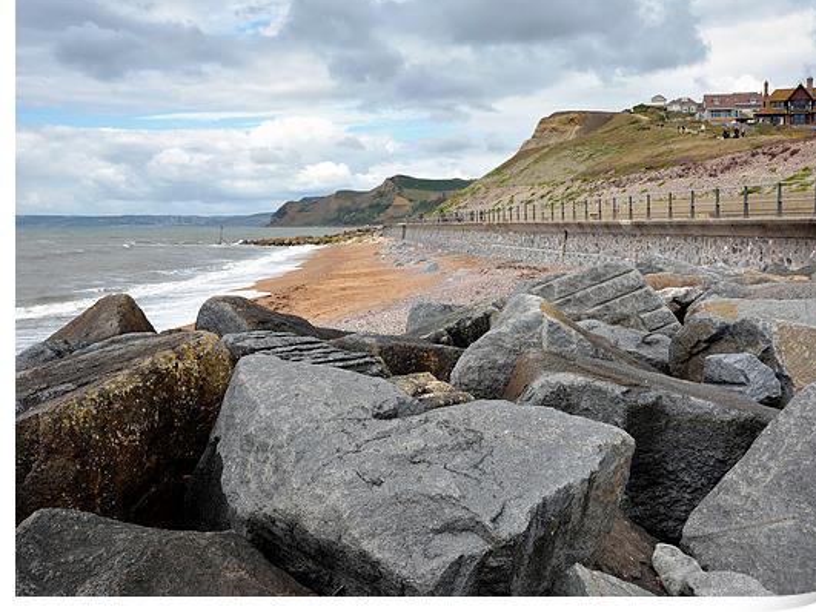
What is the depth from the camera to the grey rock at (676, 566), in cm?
439.5
